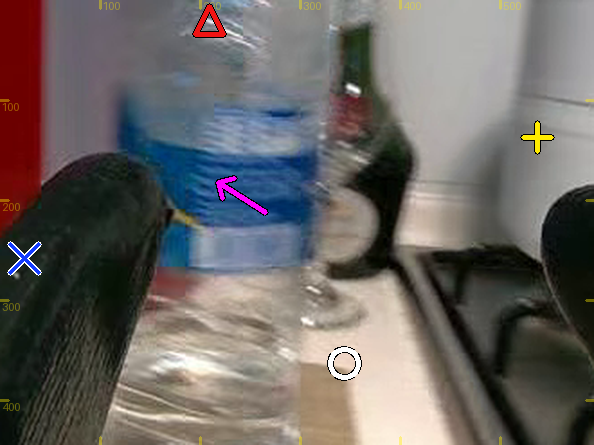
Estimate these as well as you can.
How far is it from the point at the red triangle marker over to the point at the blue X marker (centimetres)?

about 12.3 cm

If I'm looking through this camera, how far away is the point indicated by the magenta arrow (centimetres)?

about 18.3 cm

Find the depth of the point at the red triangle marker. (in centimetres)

about 17.9 cm

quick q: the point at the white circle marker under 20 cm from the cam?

no

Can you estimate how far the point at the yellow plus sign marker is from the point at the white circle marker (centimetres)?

about 15.9 cm

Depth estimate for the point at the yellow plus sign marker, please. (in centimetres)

about 39.3 cm

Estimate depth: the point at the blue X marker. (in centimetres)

about 6.8 cm

